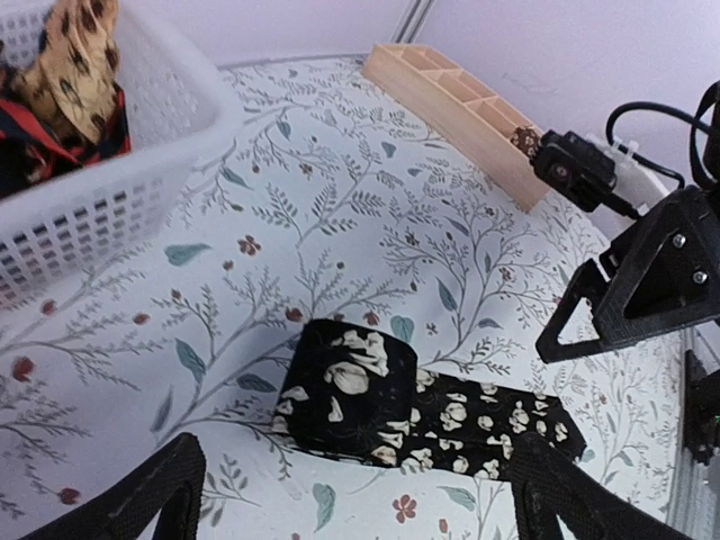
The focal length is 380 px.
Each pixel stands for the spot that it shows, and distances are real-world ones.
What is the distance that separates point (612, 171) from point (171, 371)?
0.28 metres

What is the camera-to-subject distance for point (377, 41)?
613mm

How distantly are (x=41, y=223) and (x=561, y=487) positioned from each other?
199 millimetres

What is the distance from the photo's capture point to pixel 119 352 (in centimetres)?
18.4

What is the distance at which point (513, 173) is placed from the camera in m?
0.45

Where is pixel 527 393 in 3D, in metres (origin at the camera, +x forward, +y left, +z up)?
(0.273, -0.135, -0.102)

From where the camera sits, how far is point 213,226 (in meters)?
0.26

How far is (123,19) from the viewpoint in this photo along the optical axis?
0.710 ft

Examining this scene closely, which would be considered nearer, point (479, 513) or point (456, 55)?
point (479, 513)

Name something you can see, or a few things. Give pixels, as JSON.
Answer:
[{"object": "tan tie", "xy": [78, 51]}, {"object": "black tie", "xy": [371, 399]}, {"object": "red tie", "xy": [63, 126]}]

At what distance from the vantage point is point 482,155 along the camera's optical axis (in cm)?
46.2

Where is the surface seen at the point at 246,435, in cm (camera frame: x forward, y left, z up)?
(18.8, 6.0, -9.3)

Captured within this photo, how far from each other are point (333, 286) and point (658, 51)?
0.61 m

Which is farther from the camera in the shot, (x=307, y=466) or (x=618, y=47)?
(x=618, y=47)

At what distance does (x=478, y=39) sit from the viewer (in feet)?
1.93

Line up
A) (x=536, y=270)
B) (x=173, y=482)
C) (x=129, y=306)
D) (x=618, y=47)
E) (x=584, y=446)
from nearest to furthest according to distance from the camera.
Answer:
(x=173, y=482) < (x=129, y=306) < (x=584, y=446) < (x=536, y=270) < (x=618, y=47)

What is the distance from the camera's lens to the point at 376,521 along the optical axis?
0.18 metres

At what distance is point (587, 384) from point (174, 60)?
0.43 m
